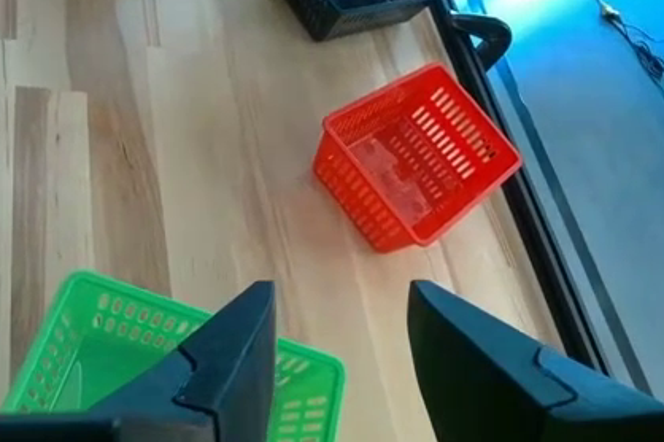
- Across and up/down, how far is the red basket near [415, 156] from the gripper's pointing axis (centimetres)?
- 9.2 centimetres to the right; 5.8 centimetres down
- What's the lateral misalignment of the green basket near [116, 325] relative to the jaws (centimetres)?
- 10.9 centimetres to the left
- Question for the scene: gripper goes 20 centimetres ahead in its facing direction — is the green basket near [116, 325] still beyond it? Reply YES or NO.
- NO
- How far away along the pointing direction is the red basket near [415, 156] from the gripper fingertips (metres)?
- about 0.351 metres
